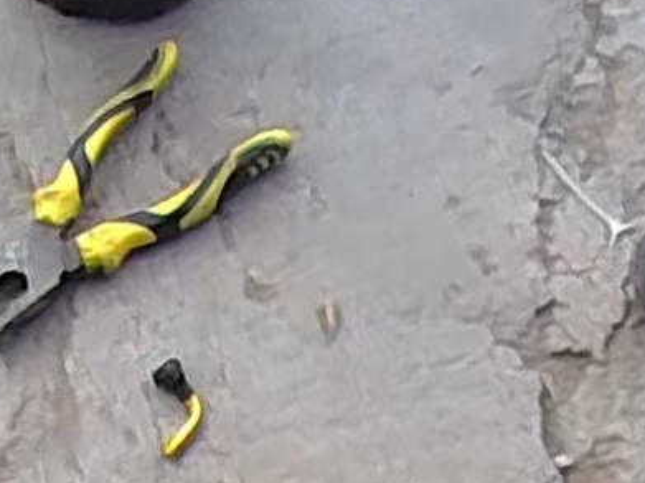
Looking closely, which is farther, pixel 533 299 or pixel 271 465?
pixel 533 299

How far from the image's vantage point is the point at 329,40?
71.3cm

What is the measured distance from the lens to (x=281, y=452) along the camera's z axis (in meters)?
0.60

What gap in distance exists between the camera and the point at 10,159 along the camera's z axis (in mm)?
649

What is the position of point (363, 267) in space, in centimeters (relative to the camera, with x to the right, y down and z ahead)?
(2.0, 1.3, 65.7)

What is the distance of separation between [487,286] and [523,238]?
0.04 meters

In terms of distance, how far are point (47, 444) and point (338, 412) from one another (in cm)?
14.2

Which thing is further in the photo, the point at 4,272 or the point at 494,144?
the point at 494,144

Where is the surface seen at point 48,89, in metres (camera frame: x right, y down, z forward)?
(-0.150, -0.084, 0.675)

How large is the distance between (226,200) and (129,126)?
0.216 feet

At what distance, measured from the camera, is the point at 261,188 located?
66.1 centimetres

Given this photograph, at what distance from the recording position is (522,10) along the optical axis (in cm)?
74.6

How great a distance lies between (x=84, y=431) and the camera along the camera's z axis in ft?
1.94

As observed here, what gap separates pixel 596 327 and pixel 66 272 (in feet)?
0.89

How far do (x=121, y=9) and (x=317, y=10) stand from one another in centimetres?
11.3

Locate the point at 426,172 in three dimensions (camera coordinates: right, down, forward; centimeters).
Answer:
(5.4, -3.7, 68.7)

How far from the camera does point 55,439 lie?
586mm

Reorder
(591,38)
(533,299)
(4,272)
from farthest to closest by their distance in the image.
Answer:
(591,38)
(533,299)
(4,272)

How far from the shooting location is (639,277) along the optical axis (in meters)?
0.67

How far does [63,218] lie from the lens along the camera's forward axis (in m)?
0.62

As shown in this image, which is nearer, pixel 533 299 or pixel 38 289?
pixel 38 289

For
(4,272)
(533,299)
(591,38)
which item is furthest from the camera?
(591,38)

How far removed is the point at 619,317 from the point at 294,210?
6.78 inches
